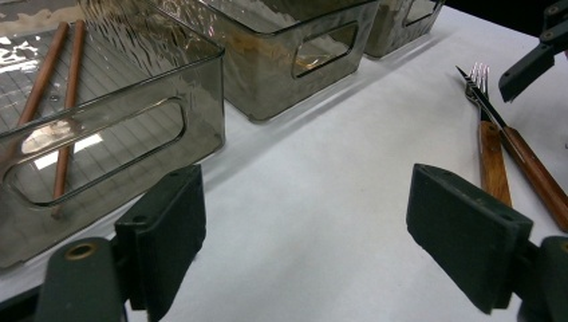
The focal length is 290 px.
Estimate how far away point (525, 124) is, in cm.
28.5
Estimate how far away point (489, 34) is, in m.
0.430
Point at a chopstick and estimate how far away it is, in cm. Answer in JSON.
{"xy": [74, 81], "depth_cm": 24.5}
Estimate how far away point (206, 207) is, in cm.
18.5
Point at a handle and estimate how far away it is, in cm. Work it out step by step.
Position in the image: (493, 172)
Edges: (481, 166), (503, 162)
Span in the image = sqrt((503 - 481)**2 + (166 - 162)**2) = 22 px
Actual span ~ 1.8 cm
Distance from the camera = focal length * actual span / span in the image = 290 * 1.8 / 22 = 23.7 cm
